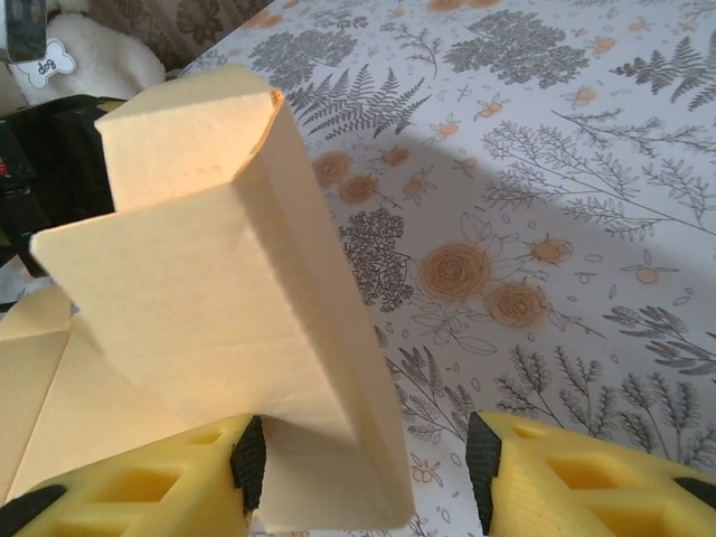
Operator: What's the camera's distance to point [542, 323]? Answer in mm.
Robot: About 222mm from the camera.
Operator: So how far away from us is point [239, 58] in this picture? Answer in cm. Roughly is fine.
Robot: Around 53cm.
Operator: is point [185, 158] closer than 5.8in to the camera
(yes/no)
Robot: yes
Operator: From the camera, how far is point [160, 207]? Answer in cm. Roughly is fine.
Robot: I'd estimate 6cm.
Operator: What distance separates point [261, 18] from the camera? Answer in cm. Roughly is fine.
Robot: That's 58cm.
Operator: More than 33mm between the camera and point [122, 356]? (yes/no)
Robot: yes
